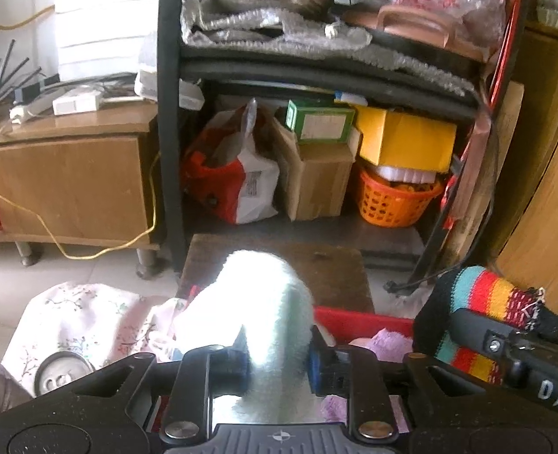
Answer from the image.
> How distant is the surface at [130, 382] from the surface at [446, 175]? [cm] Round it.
75 centimeters
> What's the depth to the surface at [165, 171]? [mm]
550 millimeters
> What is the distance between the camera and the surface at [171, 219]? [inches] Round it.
24 inches
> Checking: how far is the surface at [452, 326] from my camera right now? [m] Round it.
0.14 meters
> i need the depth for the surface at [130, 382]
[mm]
72 millimeters
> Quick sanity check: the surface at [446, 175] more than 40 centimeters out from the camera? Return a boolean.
true
